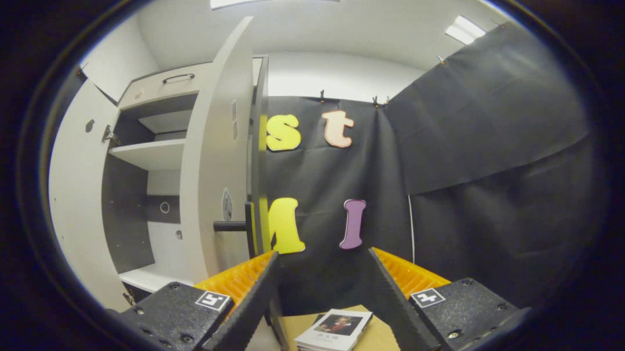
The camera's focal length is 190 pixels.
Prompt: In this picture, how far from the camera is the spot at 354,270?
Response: 82.8 centimetres

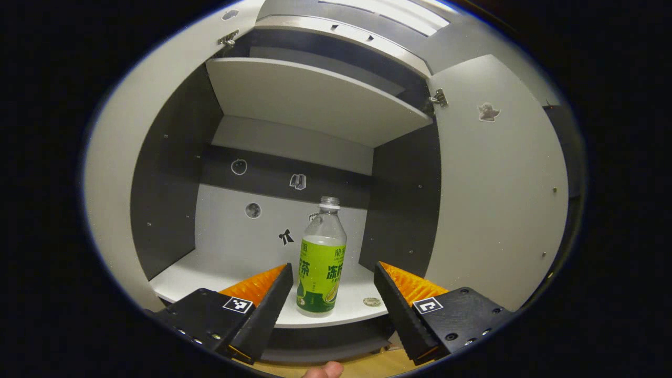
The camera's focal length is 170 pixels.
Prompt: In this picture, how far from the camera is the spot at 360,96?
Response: 26.9 centimetres

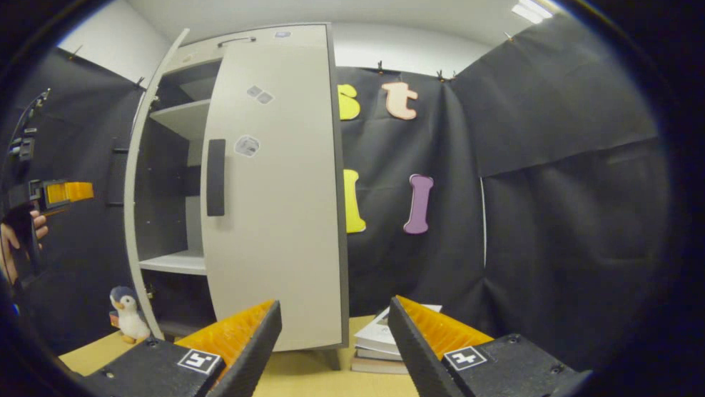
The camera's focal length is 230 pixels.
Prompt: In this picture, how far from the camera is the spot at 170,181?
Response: 52.3 centimetres

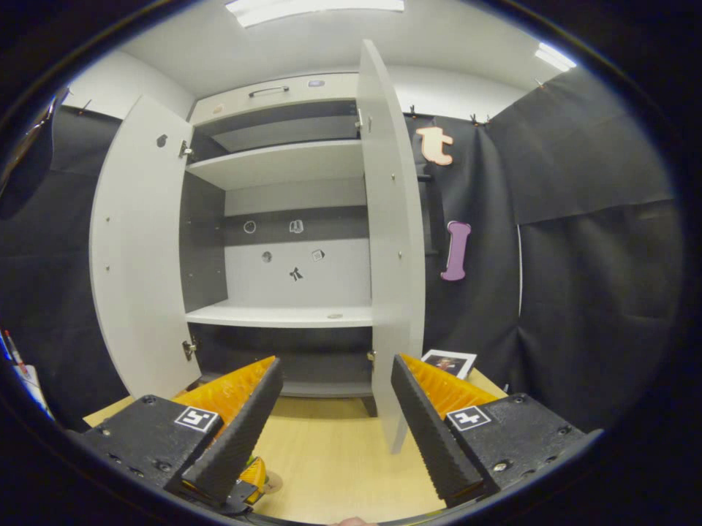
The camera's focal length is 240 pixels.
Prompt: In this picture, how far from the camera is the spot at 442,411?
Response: 7.8 centimetres

